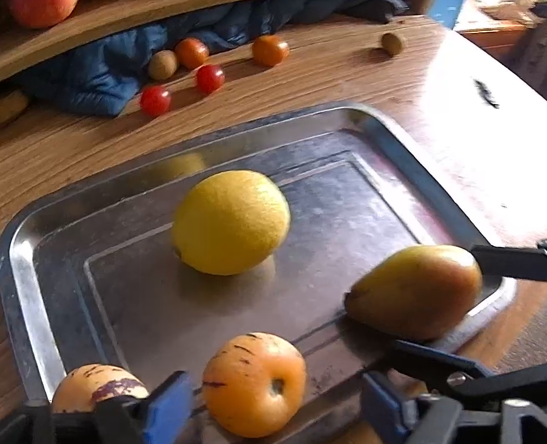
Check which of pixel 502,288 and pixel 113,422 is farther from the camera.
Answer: Pixel 502,288 is further.
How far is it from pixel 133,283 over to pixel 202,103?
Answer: They're about 173 millimetres apart.
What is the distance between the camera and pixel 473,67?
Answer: That's 436 millimetres.
